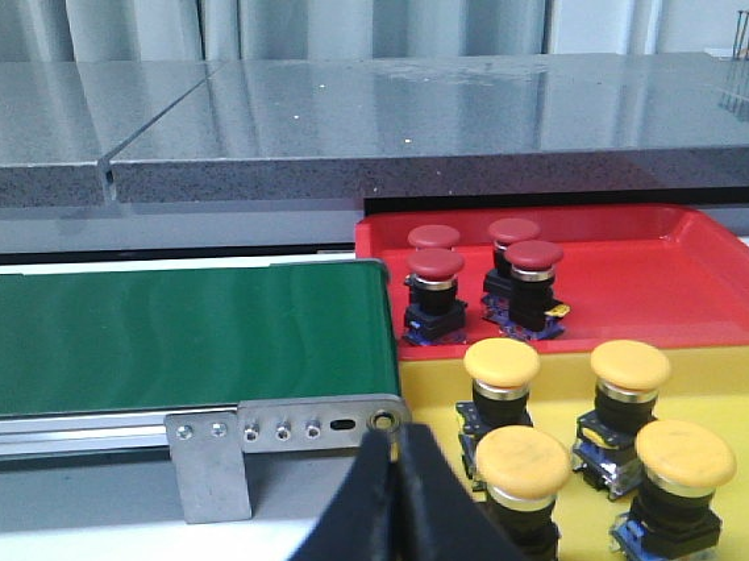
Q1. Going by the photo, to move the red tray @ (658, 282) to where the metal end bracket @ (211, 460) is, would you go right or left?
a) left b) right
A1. a)

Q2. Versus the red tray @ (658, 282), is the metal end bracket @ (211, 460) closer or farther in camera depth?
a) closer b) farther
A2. a)

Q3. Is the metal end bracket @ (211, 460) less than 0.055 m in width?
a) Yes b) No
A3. a)

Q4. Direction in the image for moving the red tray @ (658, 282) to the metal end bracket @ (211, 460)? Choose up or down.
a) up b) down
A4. b)

